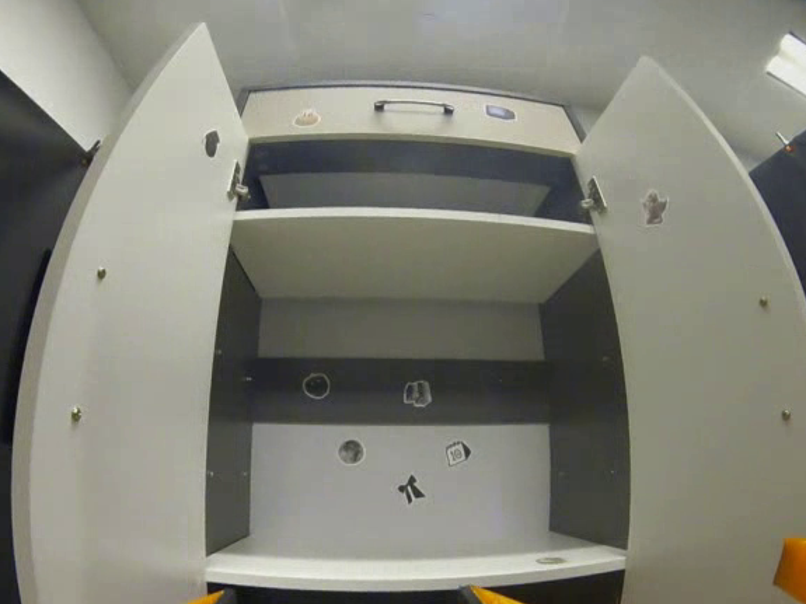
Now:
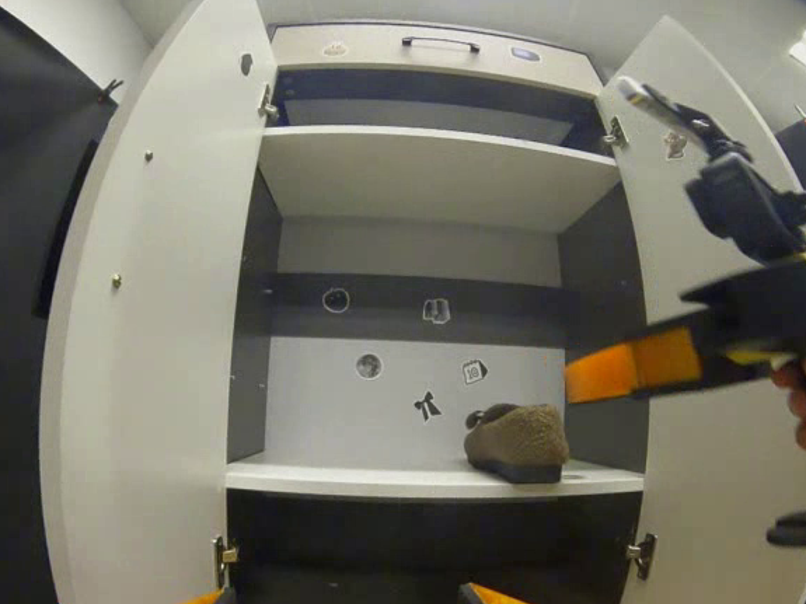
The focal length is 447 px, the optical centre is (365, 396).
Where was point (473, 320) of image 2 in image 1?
[455, 400]
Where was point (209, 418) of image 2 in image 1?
[186, 510]
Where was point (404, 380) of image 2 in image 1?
[387, 465]
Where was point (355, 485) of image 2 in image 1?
[332, 579]
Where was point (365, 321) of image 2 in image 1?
[346, 406]
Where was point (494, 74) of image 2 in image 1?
[468, 139]
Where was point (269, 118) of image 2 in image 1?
[240, 199]
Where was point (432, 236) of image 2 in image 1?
[411, 313]
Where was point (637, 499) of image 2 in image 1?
[618, 578]
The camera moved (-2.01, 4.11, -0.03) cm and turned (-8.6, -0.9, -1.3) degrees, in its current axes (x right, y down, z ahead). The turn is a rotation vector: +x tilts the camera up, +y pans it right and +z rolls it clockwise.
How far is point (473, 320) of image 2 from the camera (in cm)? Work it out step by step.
Same point in image 1: (455, 400)
Lens distortion: too large to triangulate
Estimated depth ≈ 70.0 cm
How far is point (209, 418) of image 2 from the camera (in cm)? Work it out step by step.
Same point in image 1: (186, 510)
Lens distortion: too large to triangulate
Estimated depth ≈ 40.4 cm
